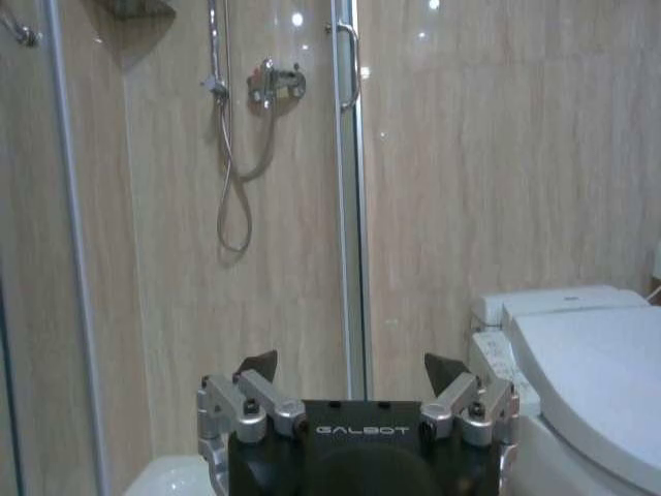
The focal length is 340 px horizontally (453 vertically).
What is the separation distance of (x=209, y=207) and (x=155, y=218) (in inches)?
8.20

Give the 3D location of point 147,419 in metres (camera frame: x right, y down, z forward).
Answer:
(-0.729, 0.486, 1.280)

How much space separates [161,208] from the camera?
4.121 ft

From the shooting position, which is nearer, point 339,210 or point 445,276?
point 339,210

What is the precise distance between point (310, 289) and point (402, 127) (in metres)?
0.56

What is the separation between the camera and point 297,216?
124.4cm

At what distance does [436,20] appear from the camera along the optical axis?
120.4 cm

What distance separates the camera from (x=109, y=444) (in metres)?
1.09

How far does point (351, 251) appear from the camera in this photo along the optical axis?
841 millimetres

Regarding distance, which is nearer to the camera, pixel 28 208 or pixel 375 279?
pixel 28 208

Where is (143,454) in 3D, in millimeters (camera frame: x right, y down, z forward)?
(-729, 575, 1251)

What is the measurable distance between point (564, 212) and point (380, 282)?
2.283ft

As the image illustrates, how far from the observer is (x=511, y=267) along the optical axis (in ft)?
4.06

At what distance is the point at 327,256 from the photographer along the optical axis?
1.25 meters

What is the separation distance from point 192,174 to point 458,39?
1036 mm

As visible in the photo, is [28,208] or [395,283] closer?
[28,208]

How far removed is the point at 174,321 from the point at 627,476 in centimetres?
133.4

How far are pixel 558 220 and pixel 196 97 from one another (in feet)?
4.50

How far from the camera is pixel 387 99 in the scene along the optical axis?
1222 mm

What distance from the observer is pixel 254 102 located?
48.55 inches

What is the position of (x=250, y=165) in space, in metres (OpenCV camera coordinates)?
(-0.319, -0.234, 1.241)
